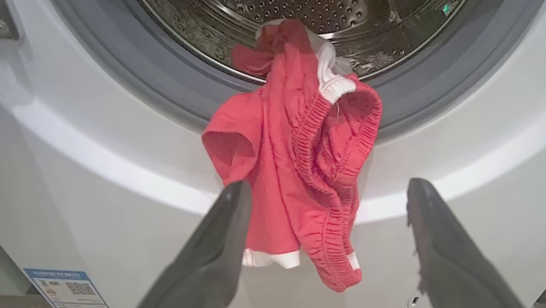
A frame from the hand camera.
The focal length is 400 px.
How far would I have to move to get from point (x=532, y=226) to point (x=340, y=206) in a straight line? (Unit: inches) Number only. 8.2
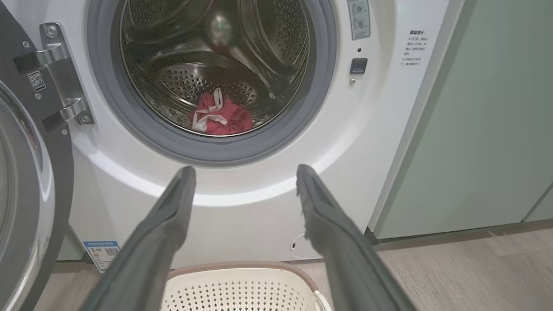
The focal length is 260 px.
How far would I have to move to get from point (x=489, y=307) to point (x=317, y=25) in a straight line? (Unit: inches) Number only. 27.8
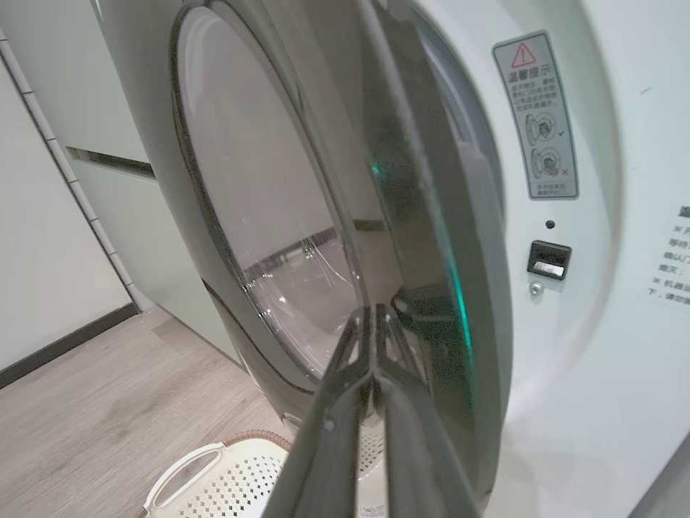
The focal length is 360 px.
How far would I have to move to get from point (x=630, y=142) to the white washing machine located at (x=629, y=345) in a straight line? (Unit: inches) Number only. 4.3
